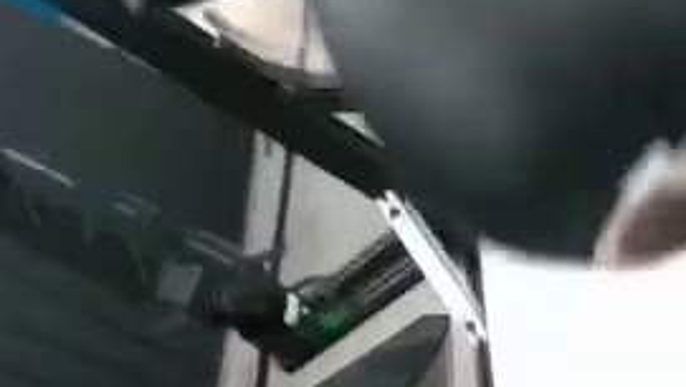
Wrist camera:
- Guess how far point <49, 317> is from the lens. I need it in feet.
- 9.0 feet
- Guess how far point <77, 226> is from the lens. I need it in feet.
- 2.6 feet
- Guess how far point <153, 342> is from the lens. I need it in feet.
- 9.6 feet
- Guess how far point <170, 193> is from the lens. I need it in feet.
- 11.0 feet
- Guess how far point <256, 67> is from the lens. I need it in feet.
- 2.1 feet
- Guess how far point <107, 271> is from the lens. I need it in feet.
- 2.6 feet
- What's the z-distance of point <188, 183> from the camera? I need it in feet.
- 11.3 feet
- How far is point <77, 226> away from point <49, 317>? I need it in feet.
- 6.9 feet
